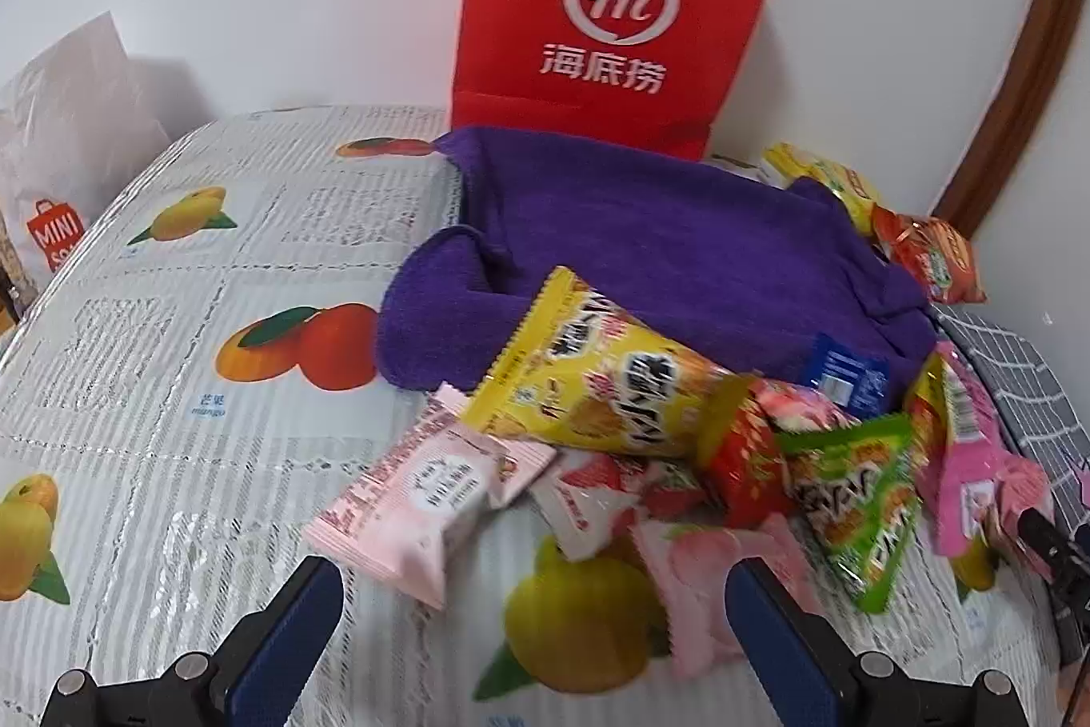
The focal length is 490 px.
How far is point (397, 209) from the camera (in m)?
0.28
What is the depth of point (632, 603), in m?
0.16
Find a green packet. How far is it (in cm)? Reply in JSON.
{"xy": [864, 510], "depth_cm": 16.3}
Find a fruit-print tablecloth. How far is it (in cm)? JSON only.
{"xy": [145, 430], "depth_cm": 16.2}
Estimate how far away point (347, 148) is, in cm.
33.2
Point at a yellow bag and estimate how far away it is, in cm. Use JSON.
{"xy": [600, 382], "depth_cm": 14.4}
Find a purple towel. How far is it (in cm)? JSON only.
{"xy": [664, 254], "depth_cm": 28.9}
